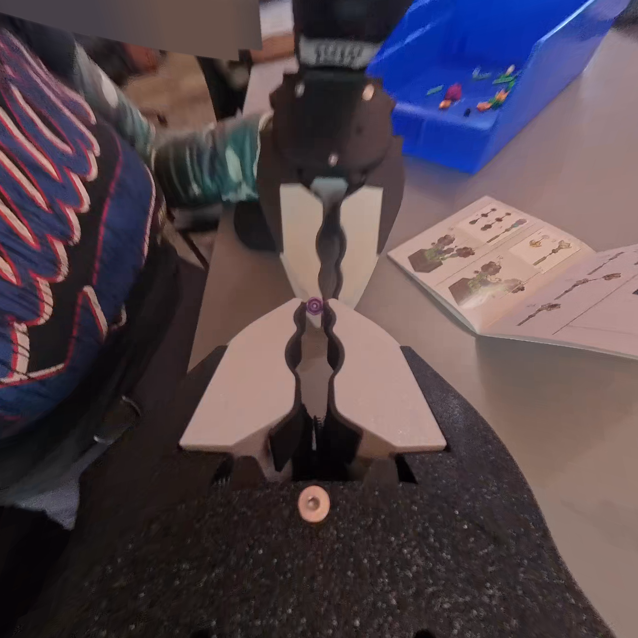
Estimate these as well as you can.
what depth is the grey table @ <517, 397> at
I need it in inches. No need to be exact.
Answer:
Roughly 7 inches from the viewpoint.
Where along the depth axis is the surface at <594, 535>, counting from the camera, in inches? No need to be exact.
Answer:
Somewhere near 5 inches.
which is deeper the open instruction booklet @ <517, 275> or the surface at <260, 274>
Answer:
It's the surface at <260, 274>.
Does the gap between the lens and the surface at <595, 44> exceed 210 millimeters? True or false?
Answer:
true
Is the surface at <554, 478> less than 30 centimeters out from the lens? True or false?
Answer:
true
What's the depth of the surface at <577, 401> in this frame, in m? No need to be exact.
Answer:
Roughly 0.16 meters.
